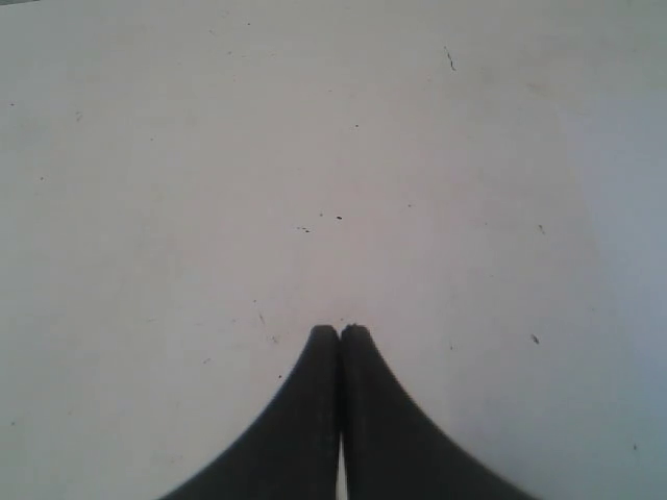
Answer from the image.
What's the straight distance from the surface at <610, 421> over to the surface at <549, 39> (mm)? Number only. 349
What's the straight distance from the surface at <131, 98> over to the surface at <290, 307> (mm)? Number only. 264
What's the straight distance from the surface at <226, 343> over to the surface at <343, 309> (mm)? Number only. 60
